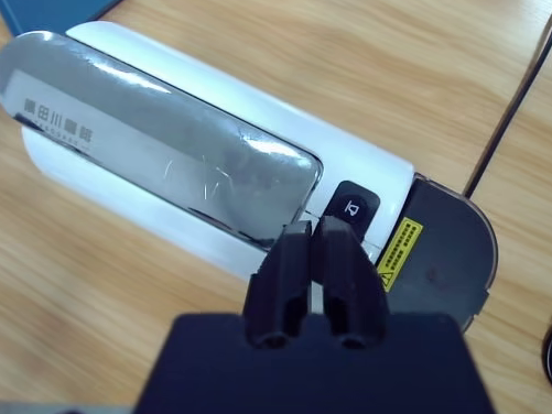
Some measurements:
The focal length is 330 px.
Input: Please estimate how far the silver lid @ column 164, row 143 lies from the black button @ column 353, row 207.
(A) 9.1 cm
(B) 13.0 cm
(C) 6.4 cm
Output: A
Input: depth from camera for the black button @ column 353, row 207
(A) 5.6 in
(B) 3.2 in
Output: A
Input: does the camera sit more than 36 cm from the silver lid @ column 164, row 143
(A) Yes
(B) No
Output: B
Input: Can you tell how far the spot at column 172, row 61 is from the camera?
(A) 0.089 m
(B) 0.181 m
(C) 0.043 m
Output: B
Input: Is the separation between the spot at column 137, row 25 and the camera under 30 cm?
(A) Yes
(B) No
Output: B
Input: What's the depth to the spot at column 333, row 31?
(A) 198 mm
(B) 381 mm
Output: B
